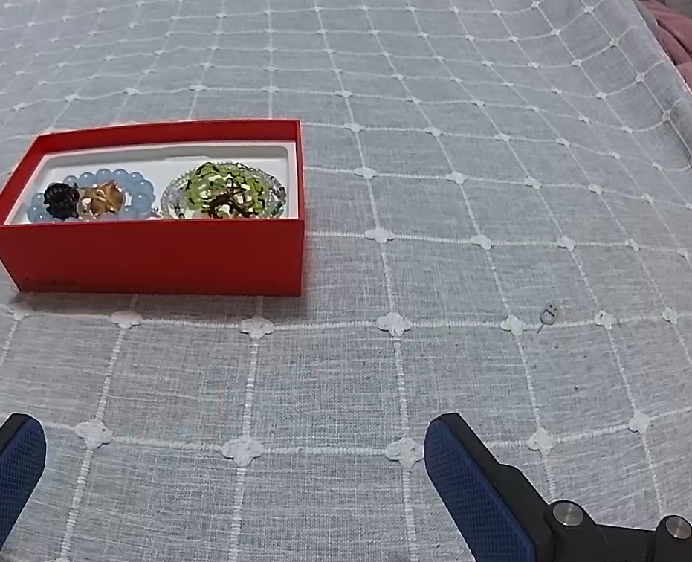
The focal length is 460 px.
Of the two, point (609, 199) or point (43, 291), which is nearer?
point (43, 291)

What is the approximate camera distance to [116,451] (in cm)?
17.7

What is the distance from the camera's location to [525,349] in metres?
0.241

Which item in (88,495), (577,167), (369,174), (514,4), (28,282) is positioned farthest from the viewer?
(514,4)

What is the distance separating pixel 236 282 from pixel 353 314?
0.065m

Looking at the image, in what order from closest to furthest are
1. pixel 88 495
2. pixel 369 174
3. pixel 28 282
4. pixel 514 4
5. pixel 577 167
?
pixel 88 495
pixel 28 282
pixel 369 174
pixel 577 167
pixel 514 4

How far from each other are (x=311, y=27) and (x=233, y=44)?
12.3 cm

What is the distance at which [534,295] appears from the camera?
0.884ft

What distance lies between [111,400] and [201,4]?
0.664 metres

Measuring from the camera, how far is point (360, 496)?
0.589ft

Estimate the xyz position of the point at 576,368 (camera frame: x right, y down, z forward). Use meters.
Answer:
(0.135, 0.048, 0.235)

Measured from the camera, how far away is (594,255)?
303mm

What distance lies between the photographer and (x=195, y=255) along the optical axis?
22.3 centimetres

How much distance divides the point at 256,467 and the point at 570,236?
27.0cm

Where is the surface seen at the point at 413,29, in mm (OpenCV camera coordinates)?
(115, -357, 584)

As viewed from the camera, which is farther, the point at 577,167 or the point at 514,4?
the point at 514,4

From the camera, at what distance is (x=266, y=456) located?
0.188m

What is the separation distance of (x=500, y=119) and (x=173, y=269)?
0.358 m

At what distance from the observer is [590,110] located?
468mm

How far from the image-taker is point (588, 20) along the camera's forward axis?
0.510 metres

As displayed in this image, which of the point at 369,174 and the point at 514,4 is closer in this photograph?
the point at 369,174

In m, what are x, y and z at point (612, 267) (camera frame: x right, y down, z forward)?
(0.199, -0.010, 0.295)

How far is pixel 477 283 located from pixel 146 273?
19.3 cm
